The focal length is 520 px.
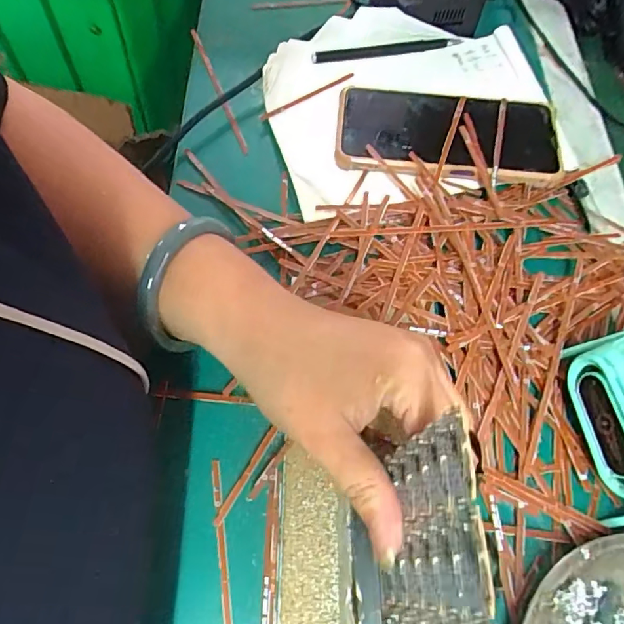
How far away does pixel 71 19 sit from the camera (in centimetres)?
63.7

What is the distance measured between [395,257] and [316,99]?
163 mm

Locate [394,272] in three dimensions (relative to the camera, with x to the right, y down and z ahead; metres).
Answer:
(0.052, -0.025, 0.324)

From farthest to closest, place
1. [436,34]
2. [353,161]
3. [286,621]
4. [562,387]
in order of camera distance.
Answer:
[436,34], [353,161], [562,387], [286,621]

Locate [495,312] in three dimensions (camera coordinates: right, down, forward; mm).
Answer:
(110, 0, 312)

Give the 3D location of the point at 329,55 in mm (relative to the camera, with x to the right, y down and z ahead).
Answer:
(14, -207, 418)

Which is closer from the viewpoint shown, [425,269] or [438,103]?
[425,269]

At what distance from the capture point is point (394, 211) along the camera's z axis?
13.81 inches

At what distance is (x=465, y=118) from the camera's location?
1.247 ft

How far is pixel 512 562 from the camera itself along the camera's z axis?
266 mm

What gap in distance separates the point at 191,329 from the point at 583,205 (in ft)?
0.971

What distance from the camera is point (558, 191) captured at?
0.371 meters

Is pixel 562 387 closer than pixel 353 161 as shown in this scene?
Yes

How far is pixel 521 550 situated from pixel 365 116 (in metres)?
0.305

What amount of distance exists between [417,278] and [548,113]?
18.4 cm

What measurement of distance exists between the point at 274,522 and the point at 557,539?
0.488 feet

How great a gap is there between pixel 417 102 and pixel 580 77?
0.162 metres

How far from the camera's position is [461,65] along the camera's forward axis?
429 mm

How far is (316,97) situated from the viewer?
0.407 meters

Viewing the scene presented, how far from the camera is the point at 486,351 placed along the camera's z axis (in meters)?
0.308

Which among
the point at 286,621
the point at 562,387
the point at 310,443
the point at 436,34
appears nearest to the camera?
the point at 310,443

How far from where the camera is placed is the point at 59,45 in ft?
2.224

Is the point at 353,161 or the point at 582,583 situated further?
the point at 353,161
